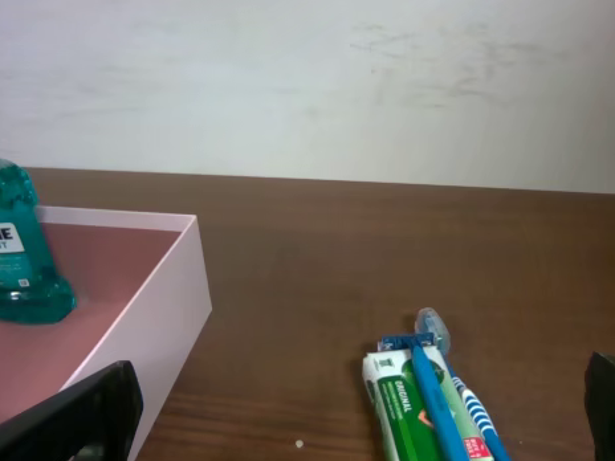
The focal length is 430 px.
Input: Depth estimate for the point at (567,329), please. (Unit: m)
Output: 0.347 m
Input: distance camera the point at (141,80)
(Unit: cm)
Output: 59.5 cm
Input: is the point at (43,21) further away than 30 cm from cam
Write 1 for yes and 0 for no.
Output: 1
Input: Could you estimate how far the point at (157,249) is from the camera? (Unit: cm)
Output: 35.0 cm
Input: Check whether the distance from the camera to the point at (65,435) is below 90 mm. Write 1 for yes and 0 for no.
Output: 1
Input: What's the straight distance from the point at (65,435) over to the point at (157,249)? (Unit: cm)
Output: 29.0 cm
